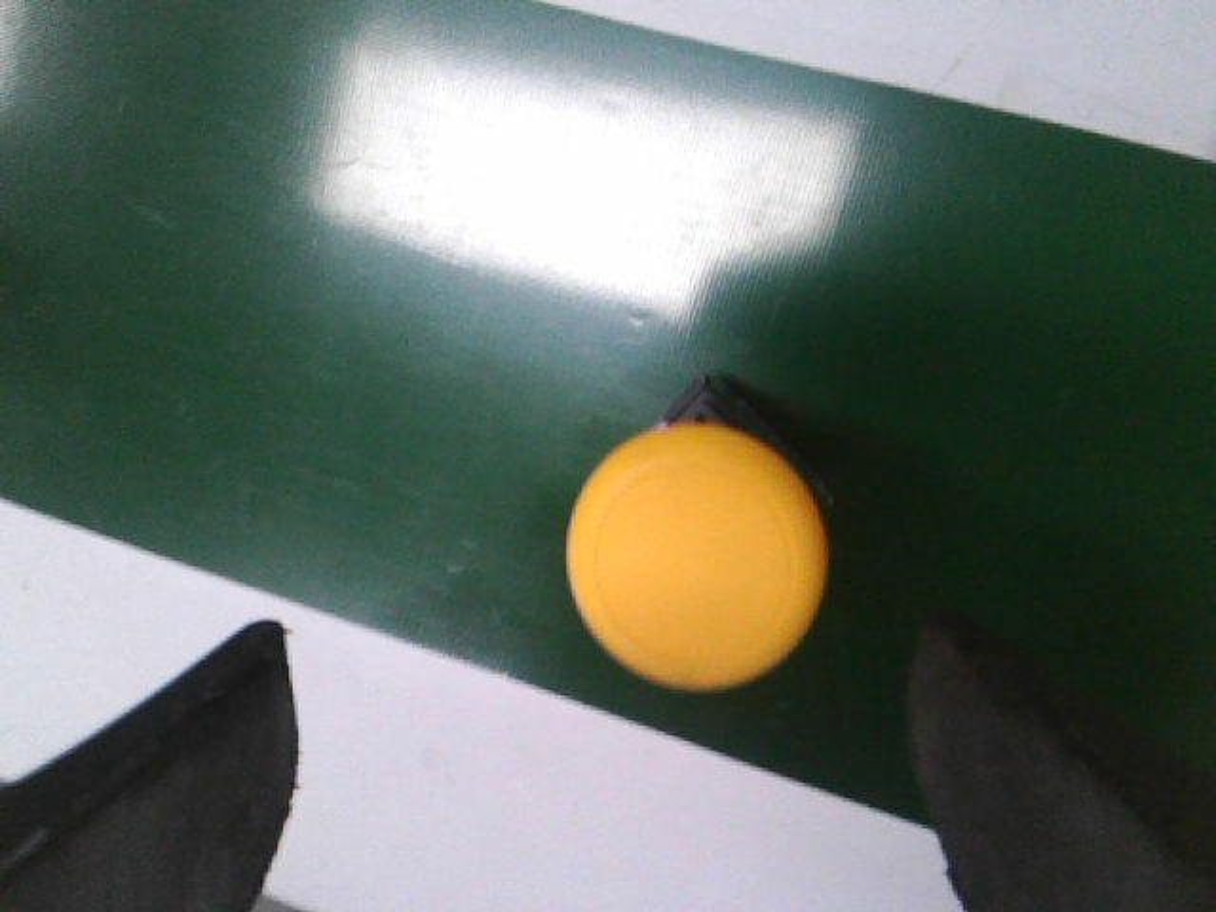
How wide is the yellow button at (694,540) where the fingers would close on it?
The yellow button at (694,540): about 39 mm.
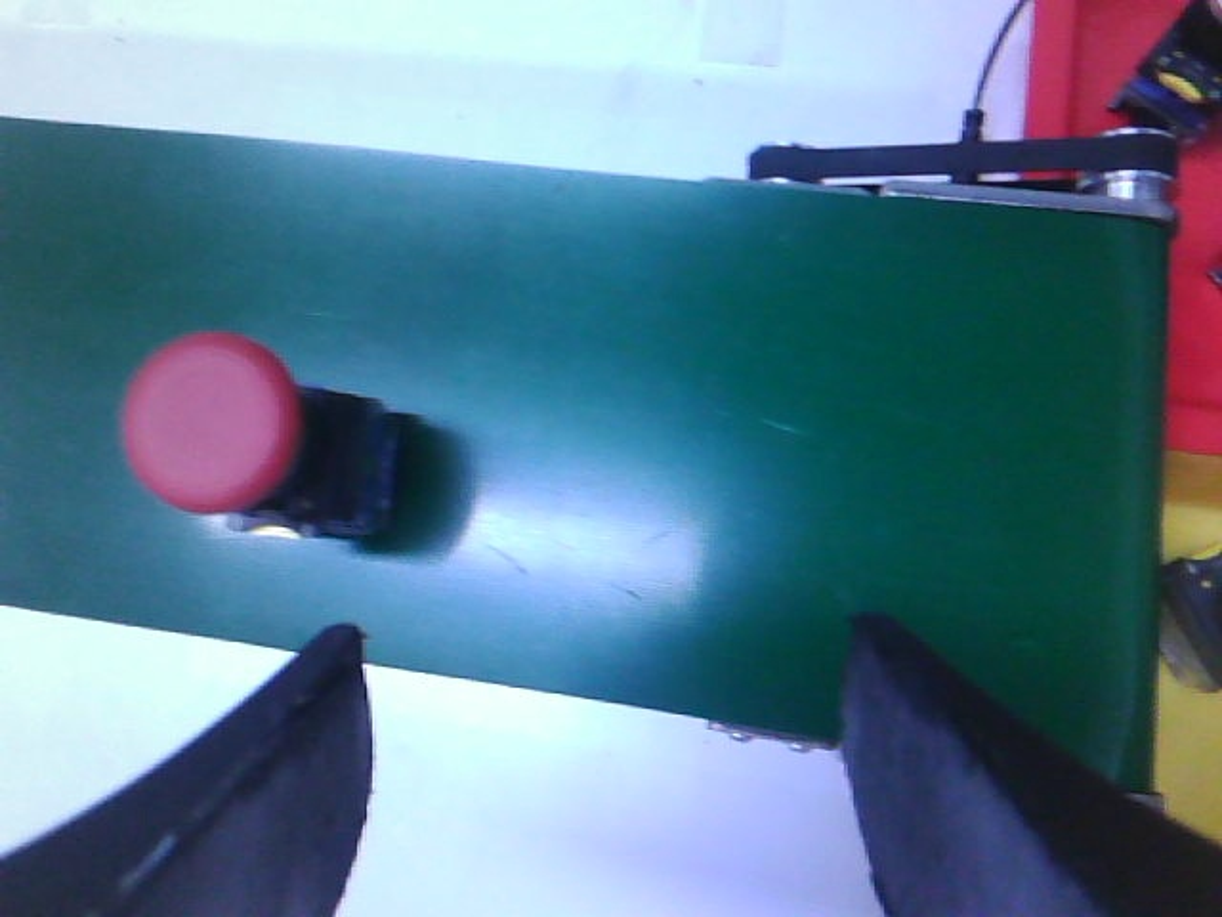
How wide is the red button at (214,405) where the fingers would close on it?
The red button at (214,405): about 38 mm.
